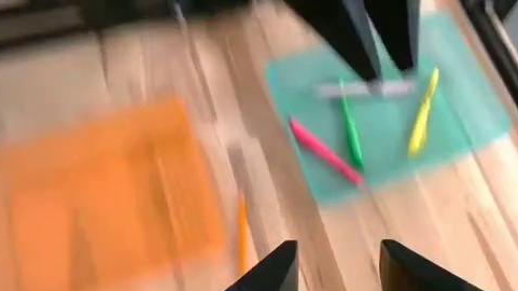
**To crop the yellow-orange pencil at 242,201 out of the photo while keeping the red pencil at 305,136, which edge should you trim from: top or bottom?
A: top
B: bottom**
B

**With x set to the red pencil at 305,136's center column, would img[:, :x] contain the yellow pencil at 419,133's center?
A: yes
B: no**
B

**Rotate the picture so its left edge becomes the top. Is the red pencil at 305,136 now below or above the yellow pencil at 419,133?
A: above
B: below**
A

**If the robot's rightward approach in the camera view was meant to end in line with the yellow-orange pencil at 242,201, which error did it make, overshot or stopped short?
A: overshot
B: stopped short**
A

